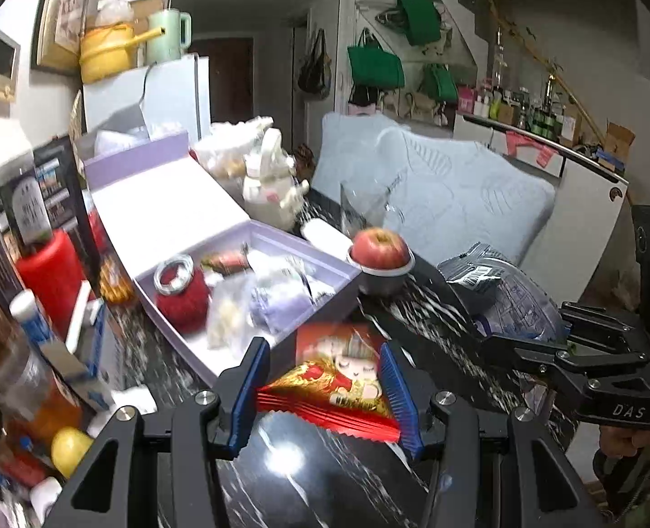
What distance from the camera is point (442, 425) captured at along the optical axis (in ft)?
0.215

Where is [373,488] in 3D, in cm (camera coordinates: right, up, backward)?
(4.2, -19.2, -17.9)

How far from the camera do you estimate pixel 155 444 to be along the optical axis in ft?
0.195

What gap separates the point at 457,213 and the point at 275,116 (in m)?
3.267

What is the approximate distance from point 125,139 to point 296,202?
418mm

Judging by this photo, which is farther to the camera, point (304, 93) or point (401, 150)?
point (304, 93)

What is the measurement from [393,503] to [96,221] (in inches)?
23.12

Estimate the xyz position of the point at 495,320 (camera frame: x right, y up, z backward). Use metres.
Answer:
(0.095, -0.031, -0.132)

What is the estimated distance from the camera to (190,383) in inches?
10.10

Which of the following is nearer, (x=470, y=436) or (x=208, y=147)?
(x=470, y=436)

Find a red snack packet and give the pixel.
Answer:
[337,382]

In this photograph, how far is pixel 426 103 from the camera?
210.3cm

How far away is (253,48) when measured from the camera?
2859 millimetres

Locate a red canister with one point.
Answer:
(50,274)

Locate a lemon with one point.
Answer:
(70, 450)

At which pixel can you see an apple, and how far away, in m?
[380, 249], 0.351 m

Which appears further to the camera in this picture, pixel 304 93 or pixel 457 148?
pixel 304 93

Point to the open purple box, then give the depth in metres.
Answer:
(324, 267), 0.391 metres

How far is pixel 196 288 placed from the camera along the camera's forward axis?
318 millimetres

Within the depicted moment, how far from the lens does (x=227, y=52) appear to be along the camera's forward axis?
272.4 cm

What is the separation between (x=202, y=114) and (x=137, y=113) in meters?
0.495

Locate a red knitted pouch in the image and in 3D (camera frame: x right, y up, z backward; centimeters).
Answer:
[183, 299], at (-16.8, -4.1, -30.0)

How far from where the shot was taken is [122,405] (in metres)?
0.194
